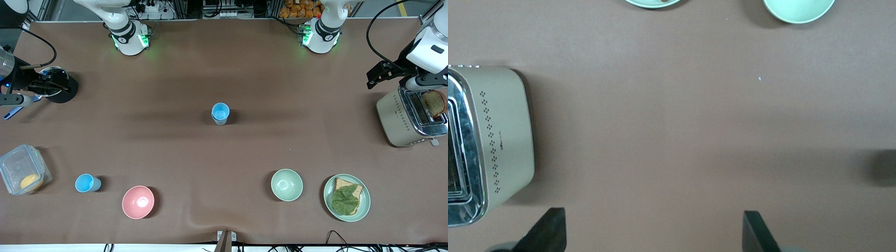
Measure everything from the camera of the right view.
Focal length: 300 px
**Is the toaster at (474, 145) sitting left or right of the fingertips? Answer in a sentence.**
Relative to the gripper, the toaster at (474, 145) is on the left.

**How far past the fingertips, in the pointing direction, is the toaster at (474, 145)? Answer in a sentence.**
In the gripper's forward direction, the gap from the tips to the toaster at (474, 145) measures 288 millimeters.

